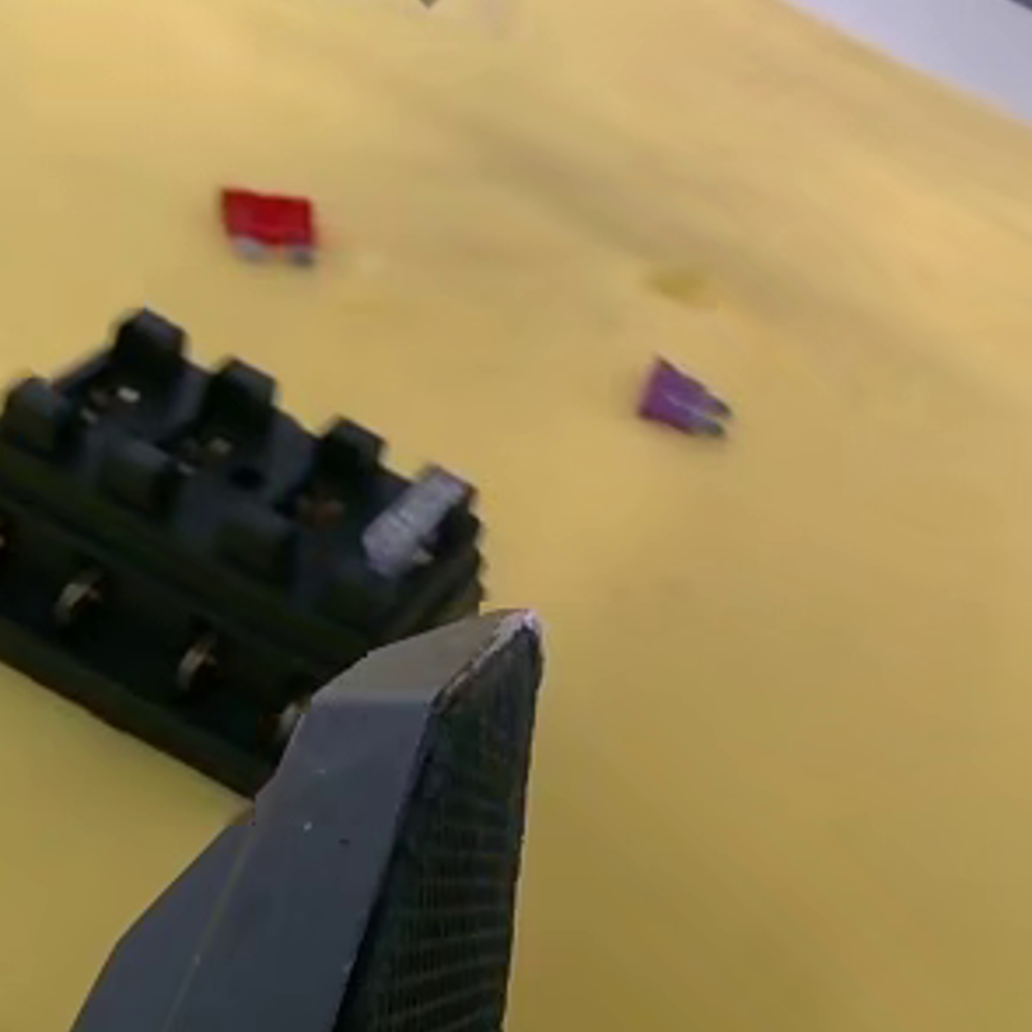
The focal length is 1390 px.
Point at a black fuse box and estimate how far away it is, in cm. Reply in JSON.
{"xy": [169, 554], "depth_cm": 17.8}
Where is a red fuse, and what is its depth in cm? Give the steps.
Location: (264, 229)
Edge pixels: (222, 220), (315, 233)
Apparent size = √((315 − 222)² + (233 − 220)²) = 94 px
Real size ≈ 1.8 cm
Depth = focal length × real size ÷ apparent size = 1390 × 1.8 ÷ 94 = 26.6 cm
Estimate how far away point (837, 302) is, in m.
0.354
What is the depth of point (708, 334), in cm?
31.8
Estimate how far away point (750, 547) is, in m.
0.264
